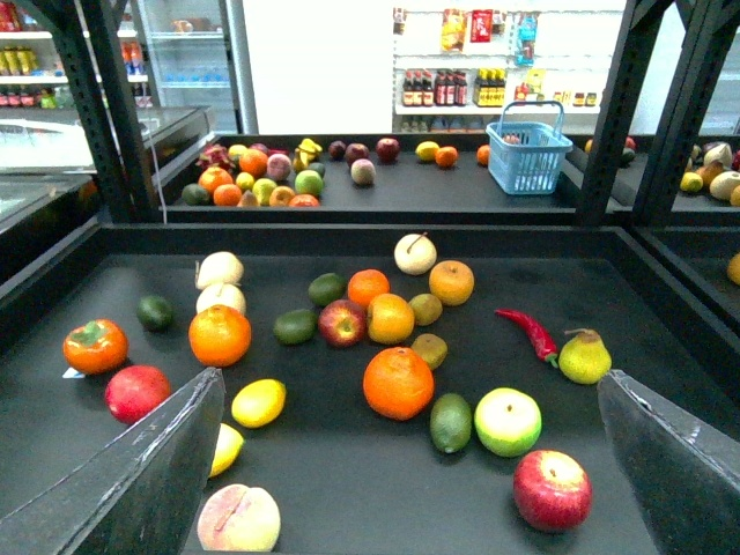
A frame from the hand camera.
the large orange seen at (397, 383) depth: 62 cm
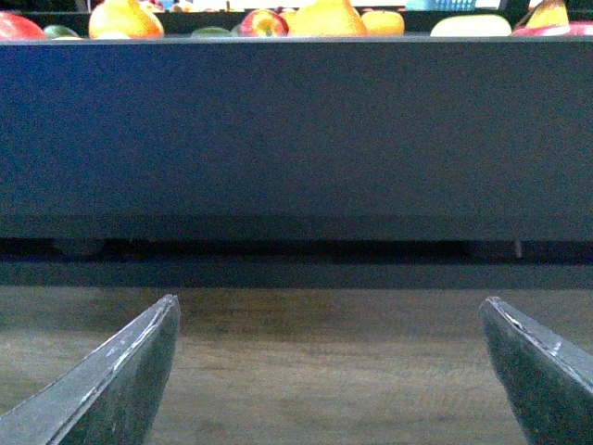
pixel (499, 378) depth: 9 cm
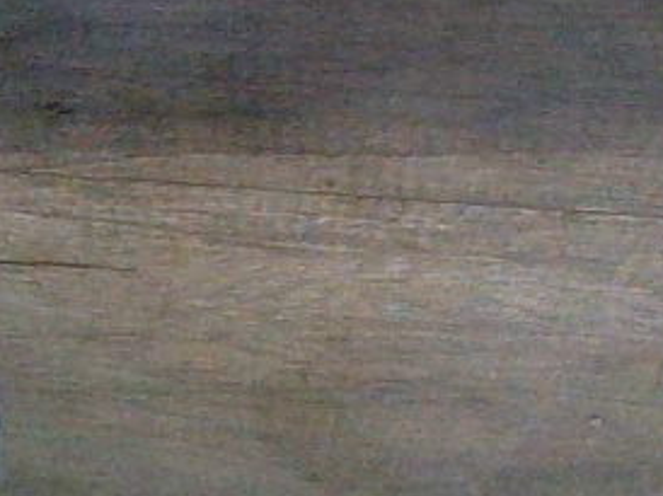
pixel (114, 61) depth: 26 cm
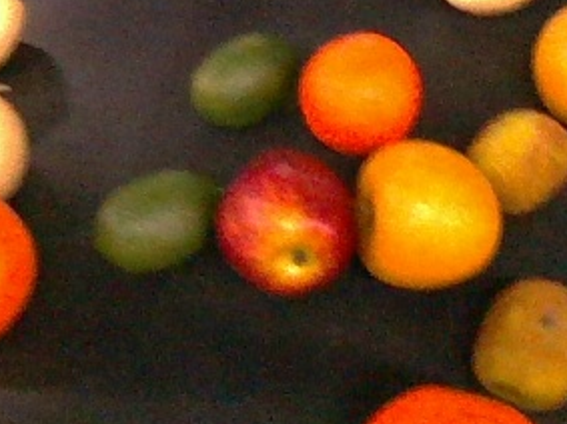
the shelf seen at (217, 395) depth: 46 cm
